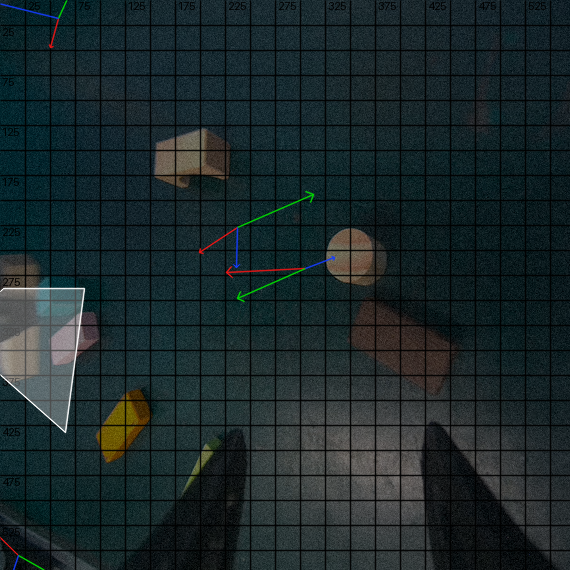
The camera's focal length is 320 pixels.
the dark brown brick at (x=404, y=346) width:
3.1 cm
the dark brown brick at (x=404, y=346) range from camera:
18.6 cm
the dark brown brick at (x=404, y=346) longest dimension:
5.8 cm
